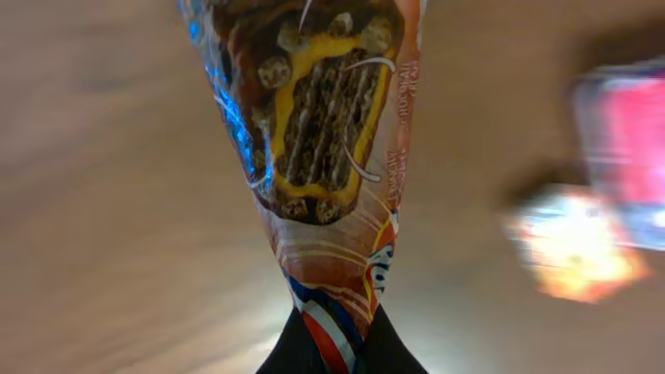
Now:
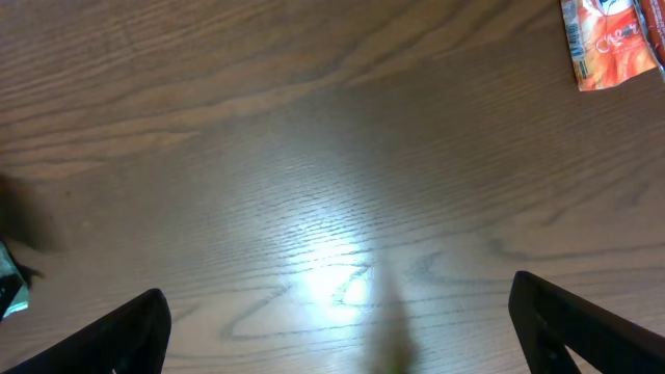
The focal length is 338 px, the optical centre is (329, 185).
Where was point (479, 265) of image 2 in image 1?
out of view
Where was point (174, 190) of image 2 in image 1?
out of view
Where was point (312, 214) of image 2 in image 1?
out of view
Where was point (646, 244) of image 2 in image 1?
out of view
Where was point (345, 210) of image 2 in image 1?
out of view
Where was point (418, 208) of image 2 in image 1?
out of view
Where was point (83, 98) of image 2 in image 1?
out of view
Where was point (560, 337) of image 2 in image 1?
on the gripper
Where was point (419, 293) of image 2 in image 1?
out of view
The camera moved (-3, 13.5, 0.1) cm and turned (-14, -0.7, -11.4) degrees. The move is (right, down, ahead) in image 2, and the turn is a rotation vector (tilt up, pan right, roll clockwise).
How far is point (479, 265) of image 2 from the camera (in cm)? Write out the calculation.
Same point in image 1: out of view, so can't triangulate
Depth by eye ≈ 34.0 cm
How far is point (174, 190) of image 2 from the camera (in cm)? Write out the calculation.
Same point in image 1: out of view, so can't triangulate
Depth by eye ≈ 33.6 cm
